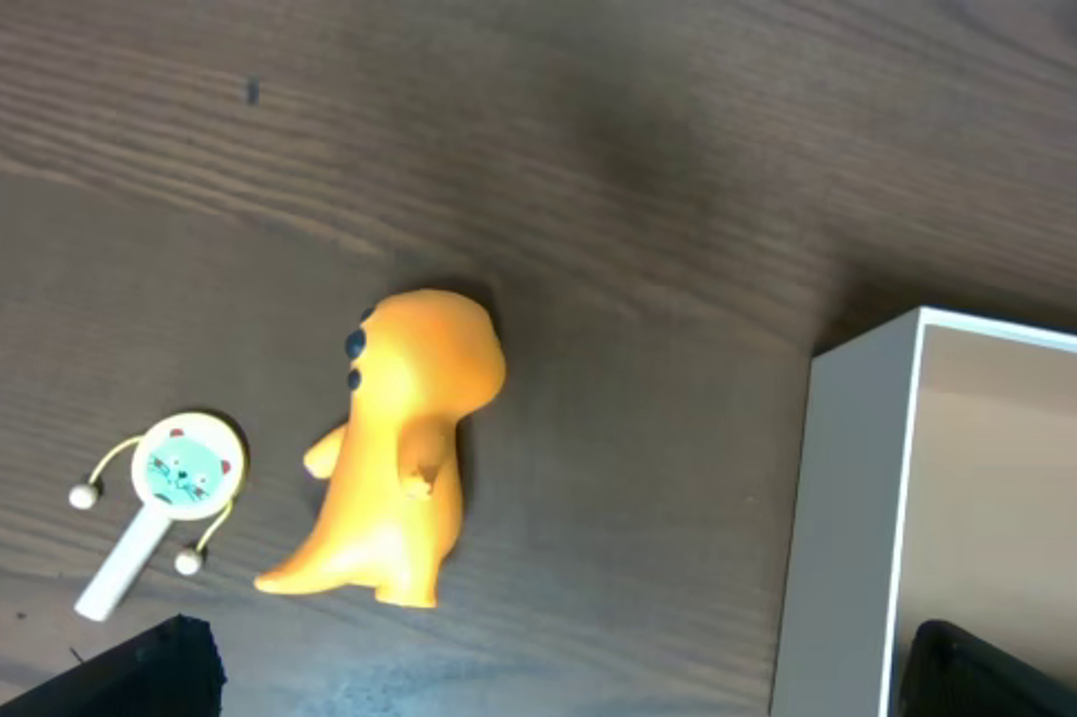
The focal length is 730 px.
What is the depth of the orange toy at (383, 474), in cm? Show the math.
Actual span ≈ 12.8 cm
Opposite edges: (348, 581), (445, 293)
Span in the image = √((445 - 348)² + (581 - 293)²) = 304 px
Distance from the camera = focal length × actual span / span in the image = 730 × 12.8 / 304 = 30.7 cm
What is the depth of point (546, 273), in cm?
37.9
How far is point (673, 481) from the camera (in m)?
0.37
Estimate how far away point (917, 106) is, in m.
0.41
